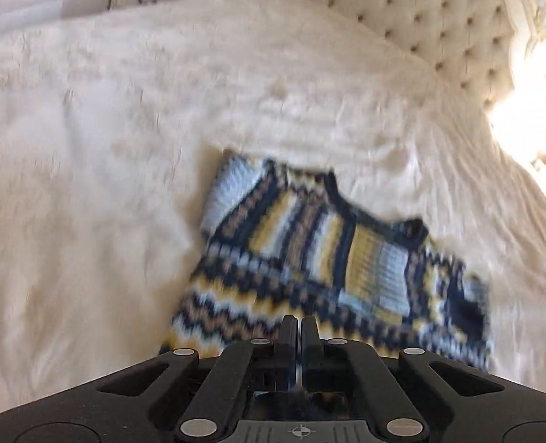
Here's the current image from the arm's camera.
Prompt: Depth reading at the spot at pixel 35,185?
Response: 0.311 metres or so.

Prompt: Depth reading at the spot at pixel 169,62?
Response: 0.605 metres or so.

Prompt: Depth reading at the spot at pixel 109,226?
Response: 0.335 metres or so.

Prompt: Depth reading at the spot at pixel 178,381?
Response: 0.077 metres or so.

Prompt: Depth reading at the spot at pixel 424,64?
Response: 1.388 metres or so.

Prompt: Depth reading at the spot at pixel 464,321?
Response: 0.436 metres or so.

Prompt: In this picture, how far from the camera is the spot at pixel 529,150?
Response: Estimated at 1.515 metres.

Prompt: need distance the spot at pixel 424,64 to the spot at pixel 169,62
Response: They're about 1.255 metres apart.

